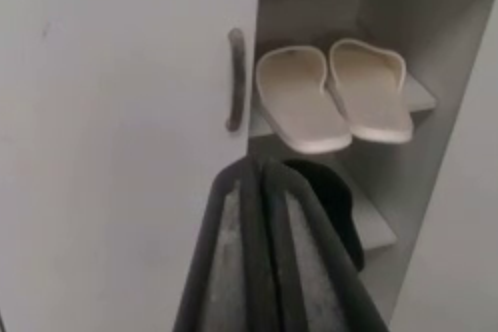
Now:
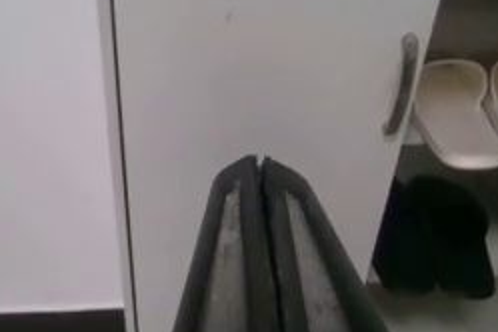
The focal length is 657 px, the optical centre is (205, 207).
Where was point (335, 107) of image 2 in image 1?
[173, 109]
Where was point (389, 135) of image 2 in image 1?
[233, 130]
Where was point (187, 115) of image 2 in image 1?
[19, 136]
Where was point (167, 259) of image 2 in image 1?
[28, 285]
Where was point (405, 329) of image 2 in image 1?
hidden
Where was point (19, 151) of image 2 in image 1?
out of view
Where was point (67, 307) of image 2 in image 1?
out of view
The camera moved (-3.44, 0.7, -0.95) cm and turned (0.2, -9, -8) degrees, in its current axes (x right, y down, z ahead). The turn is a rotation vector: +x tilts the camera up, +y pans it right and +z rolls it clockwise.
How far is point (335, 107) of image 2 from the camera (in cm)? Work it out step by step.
Same point in image 1: (173, 109)
Lens distortion: small
With the camera's turn undone = (173, 109) rotated by (-0.2, 9, 8) degrees = (290, 114)
Shift in x = 290 − 335 = -45 px
Pixels from centre = 290 − 205 = 85 px
Depth = (focal length × move right − pixels from centre × move ahead) ÷ shift = (657 × (-3.44) − 85 × (-0.95)) ÷ (-45) = (-2260.08 − (-80.75)) ÷ (-45) = -2179.33 ÷ (-45) = 48.4 cm
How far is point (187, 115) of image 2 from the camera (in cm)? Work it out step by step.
Same point in image 1: (19, 136)
Lens distortion: small
With the camera's turn undone = (19, 136) rotated by (-0.2, 9, 8) degrees = (137, 123)
Shift in x = 137 − 187 = -50 px
Pixels from centre = 137 − 205 = -68 px
Depth = (focal length × move right − pixels from centre × move ahead) ÷ shift = (657 × (-3.44) − (-68) × (-0.95)) ÷ (-50) = (-2260.08 − 64.6) ÷ (-50) = -2324.68 ÷ (-50) = 46.5 cm
